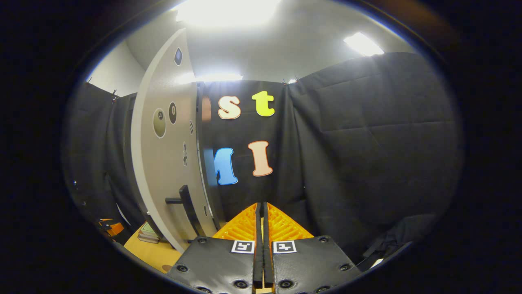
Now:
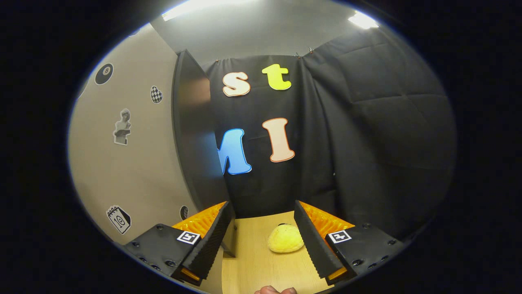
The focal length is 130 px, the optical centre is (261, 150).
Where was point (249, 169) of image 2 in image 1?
[236, 181]
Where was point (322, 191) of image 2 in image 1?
[294, 200]
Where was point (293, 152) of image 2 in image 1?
[271, 169]
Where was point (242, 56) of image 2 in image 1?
[237, 79]
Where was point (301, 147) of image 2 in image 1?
[278, 165]
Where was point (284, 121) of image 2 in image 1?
[266, 143]
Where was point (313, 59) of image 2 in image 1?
[297, 89]
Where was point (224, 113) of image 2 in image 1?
[218, 133]
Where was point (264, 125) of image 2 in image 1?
[249, 146]
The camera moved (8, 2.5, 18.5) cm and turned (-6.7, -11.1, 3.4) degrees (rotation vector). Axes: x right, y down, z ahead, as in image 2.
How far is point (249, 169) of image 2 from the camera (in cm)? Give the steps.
Same point in image 1: (236, 181)
Lens distortion: too large to triangulate
Depth: about 77.8 cm
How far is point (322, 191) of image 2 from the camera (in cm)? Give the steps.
Same point in image 1: (294, 200)
Lens distortion: too large to triangulate
Depth: about 75.1 cm
